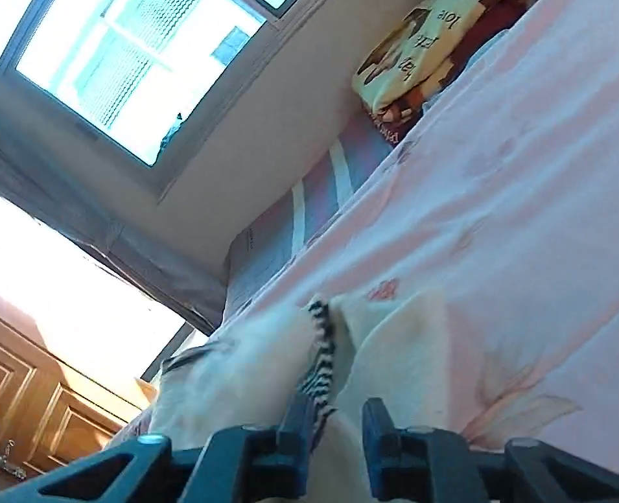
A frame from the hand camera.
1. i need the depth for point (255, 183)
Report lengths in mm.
~2028 mm
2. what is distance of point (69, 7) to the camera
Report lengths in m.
~1.740 m
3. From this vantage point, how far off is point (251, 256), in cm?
~183.7 cm
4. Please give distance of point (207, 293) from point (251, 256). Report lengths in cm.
~37.1 cm
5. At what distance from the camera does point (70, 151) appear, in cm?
~195.1 cm
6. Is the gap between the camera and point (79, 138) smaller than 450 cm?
yes
